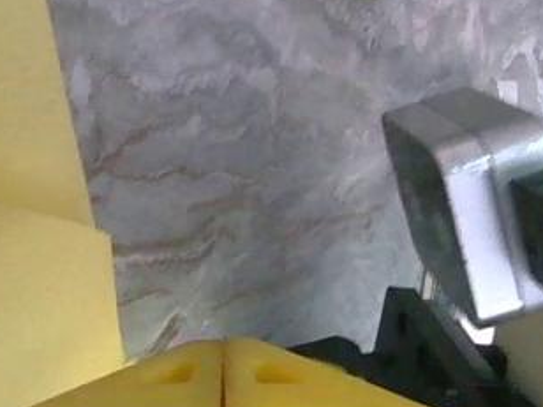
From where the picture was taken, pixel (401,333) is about 19.6 centimeters away.
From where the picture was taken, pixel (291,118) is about 19.6 centimeters away.
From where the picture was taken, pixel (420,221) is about 16.7 centimeters away.
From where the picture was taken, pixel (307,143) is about 20.6 centimeters away.
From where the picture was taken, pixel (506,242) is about 13.9 centimeters away.
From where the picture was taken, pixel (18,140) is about 12.5 centimeters away.
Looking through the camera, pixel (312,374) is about 8.1 centimeters away.
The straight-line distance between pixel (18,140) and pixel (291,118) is 8.9 centimeters.
